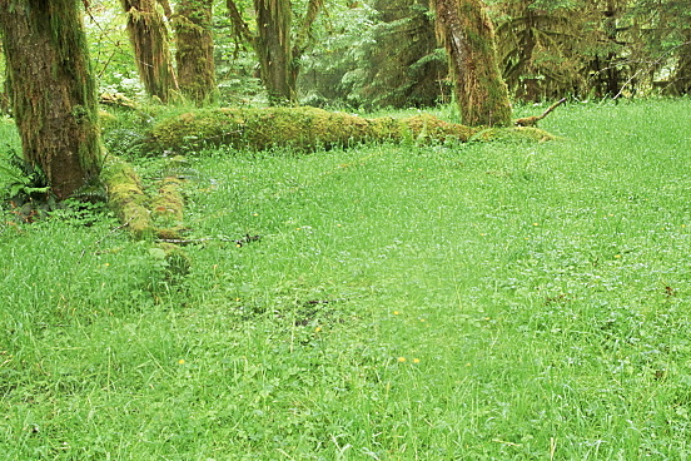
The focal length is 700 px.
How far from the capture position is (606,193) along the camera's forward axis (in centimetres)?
791

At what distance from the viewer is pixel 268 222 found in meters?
7.42

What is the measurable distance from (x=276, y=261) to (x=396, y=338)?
6.08 ft

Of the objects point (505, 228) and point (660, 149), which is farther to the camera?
point (660, 149)

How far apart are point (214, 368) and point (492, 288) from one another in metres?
2.18

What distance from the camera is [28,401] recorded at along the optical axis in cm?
412

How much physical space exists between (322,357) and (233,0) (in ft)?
42.6

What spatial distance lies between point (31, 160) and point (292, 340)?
5.17m

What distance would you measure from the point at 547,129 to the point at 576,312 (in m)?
8.46

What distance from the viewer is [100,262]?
6.02 meters

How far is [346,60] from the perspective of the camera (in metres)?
21.8

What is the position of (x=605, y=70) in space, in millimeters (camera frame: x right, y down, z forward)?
(7314, -4498, 19299)

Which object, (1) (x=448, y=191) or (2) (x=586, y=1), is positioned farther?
(2) (x=586, y=1)

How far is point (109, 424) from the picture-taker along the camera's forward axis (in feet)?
12.5

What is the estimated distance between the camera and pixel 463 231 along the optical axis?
688 centimetres

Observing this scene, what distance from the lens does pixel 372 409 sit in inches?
151

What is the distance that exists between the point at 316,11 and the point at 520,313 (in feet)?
37.4

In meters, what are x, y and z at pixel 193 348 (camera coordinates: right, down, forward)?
(-0.97, 0.75, 4.59)

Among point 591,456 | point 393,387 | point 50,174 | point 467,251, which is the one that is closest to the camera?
point 591,456

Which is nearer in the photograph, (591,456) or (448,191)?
(591,456)

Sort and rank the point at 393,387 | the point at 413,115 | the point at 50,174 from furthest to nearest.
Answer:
the point at 413,115 > the point at 50,174 > the point at 393,387

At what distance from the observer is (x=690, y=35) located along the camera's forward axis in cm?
1812

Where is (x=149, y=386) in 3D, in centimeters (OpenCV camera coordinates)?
(-113, 90, 418)
